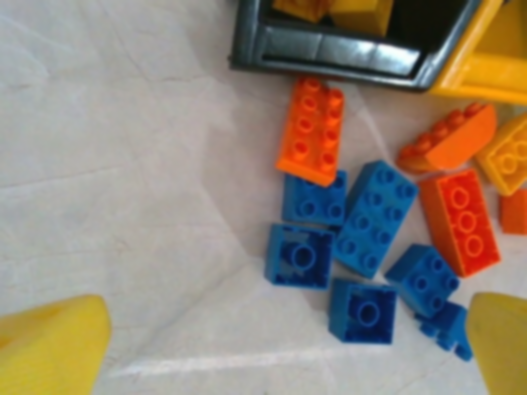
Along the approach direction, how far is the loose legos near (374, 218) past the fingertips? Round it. ~11 cm
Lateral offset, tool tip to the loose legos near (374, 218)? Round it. 5 cm right
